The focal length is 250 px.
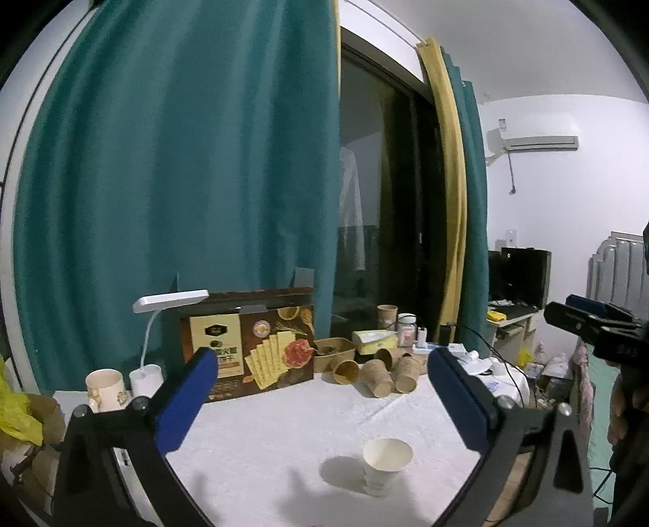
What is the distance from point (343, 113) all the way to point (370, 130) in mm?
209

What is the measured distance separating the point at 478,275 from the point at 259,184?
3.674ft

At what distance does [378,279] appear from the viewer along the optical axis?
1.560 meters

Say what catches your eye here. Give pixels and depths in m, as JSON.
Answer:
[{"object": "bench", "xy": [284, 426], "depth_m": 0.451}, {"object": "cup", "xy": [387, 470], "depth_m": 0.244}]

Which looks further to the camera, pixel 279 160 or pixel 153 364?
pixel 279 160

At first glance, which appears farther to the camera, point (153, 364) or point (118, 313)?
point (153, 364)

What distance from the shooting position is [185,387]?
0.246ft

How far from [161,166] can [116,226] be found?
0.582ft

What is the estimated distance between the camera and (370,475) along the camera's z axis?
0.258 m

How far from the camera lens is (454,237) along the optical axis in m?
1.124

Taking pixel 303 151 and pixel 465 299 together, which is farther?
pixel 465 299

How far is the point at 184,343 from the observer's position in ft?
1.527

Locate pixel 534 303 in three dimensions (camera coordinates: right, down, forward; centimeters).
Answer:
(162.4, 21.2, 137.3)

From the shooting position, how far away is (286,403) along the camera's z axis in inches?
21.07

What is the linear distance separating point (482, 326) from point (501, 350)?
1.286 ft

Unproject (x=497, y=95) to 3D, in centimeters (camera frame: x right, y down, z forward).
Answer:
(179.8, -183.6, 154.1)

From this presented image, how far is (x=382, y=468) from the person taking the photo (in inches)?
11.00

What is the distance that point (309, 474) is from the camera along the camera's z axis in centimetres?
31.7
